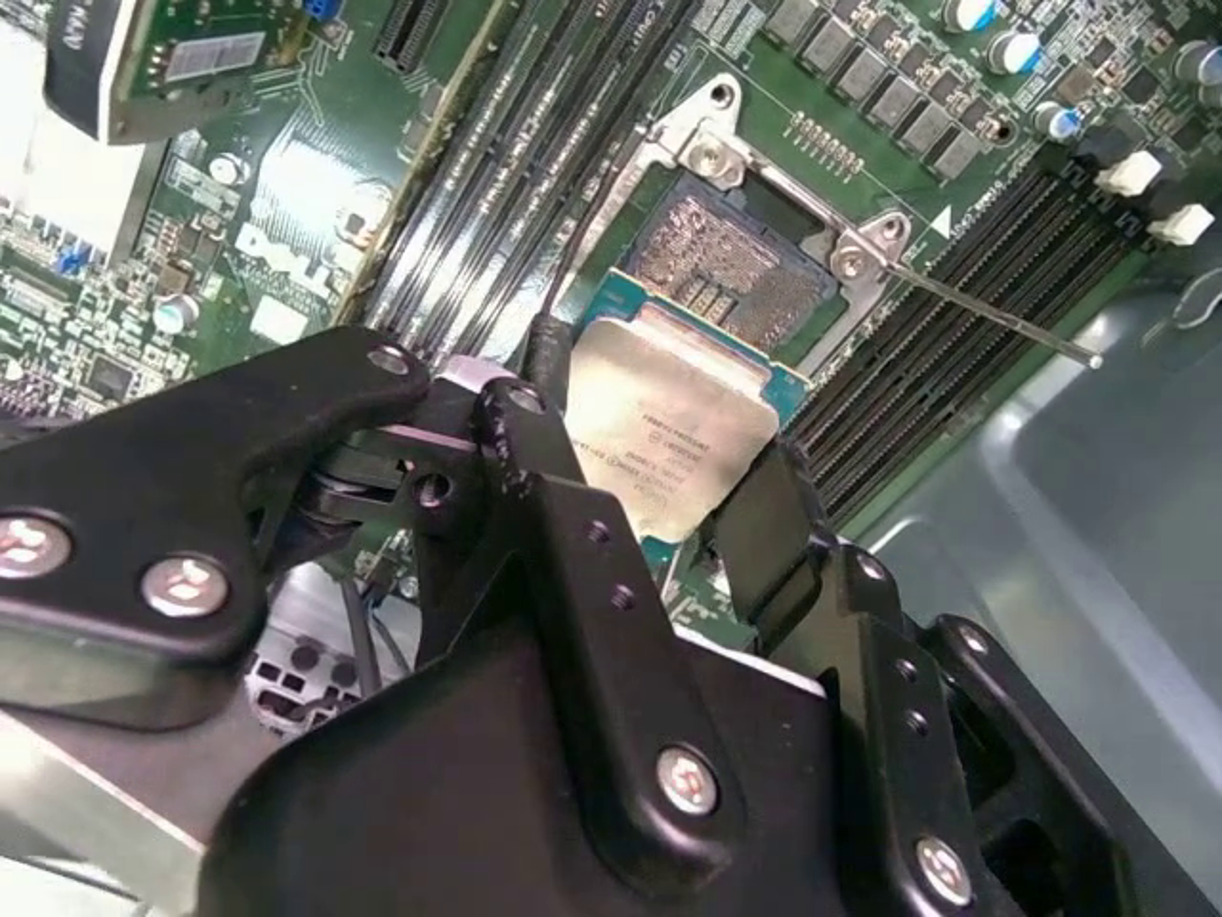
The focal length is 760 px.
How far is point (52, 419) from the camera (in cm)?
23.0
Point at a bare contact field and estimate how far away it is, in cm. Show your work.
Pixel: (724, 258)
Endpoints: (649, 218), (808, 324)
Span in pixels = √((808 − 649)² + (324 − 218)²) = 191 px
True span ≈ 5.2 cm
Depth = focal length × true span ÷ span in pixels = 760 × 5.2 ÷ 191 = 20.7 cm
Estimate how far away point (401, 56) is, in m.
0.17
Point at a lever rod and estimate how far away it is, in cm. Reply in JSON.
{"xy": [993, 316], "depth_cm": 20.5}
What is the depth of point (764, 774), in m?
0.08
